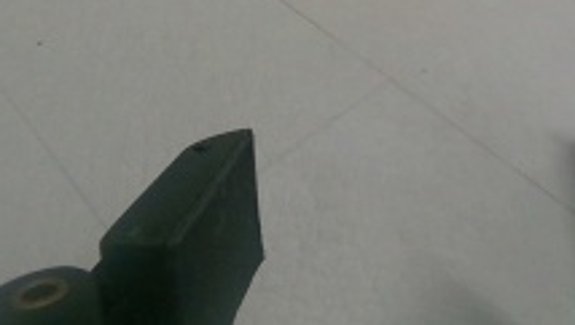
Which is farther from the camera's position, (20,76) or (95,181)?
(20,76)

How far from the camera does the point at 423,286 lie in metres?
0.142

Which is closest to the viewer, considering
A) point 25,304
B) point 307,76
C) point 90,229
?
point 25,304

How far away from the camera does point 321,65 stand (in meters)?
0.194

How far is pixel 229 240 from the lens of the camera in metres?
0.088

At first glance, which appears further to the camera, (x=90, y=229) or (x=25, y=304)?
(x=90, y=229)

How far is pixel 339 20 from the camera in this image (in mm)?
207

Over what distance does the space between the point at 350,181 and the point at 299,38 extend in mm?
63

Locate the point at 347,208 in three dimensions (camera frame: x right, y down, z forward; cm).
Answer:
(1.7, 1.2, 15.9)

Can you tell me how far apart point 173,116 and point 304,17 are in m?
0.060

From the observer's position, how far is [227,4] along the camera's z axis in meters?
0.219

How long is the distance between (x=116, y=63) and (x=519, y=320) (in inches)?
5.90

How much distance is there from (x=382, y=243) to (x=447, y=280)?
0.76 inches

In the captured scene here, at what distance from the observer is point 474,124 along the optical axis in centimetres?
17.1

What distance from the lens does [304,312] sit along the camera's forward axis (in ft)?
0.469

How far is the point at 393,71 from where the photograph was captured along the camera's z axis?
18.8 centimetres

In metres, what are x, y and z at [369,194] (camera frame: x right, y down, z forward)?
(0.023, 0.009, 0.161)

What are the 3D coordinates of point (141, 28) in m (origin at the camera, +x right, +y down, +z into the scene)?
(-0.050, -0.048, 0.216)

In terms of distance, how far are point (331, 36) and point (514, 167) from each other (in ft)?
0.260

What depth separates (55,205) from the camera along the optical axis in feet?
0.566

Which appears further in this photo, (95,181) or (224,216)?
(95,181)

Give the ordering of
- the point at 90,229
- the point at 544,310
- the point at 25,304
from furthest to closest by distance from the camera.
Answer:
1. the point at 90,229
2. the point at 544,310
3. the point at 25,304
